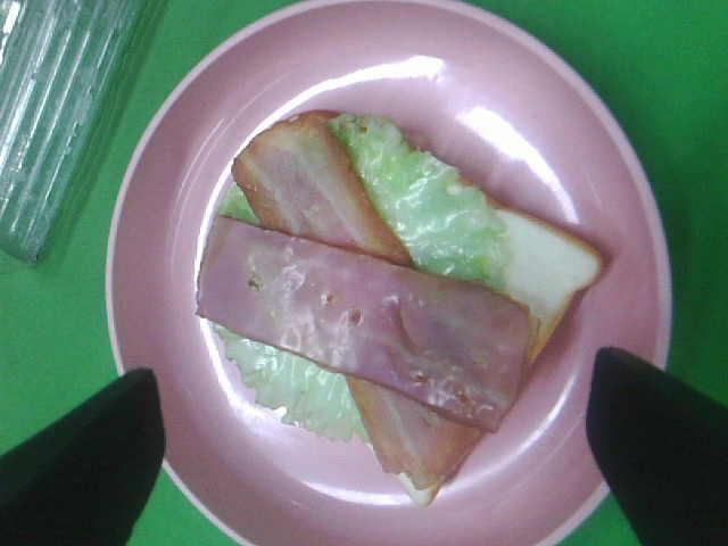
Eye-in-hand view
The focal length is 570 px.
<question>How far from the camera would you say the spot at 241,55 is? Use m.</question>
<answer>0.213 metres.</answer>
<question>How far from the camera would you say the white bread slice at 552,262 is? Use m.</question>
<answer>0.186 metres.</answer>
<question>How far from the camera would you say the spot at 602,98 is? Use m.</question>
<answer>0.200 metres.</answer>
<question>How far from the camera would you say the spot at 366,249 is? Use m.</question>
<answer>0.199 metres.</answer>
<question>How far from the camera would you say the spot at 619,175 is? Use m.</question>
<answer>0.176 metres.</answer>
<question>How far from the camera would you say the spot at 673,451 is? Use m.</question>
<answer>0.089 metres.</answer>
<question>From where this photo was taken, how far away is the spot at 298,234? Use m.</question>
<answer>0.207 metres.</answer>
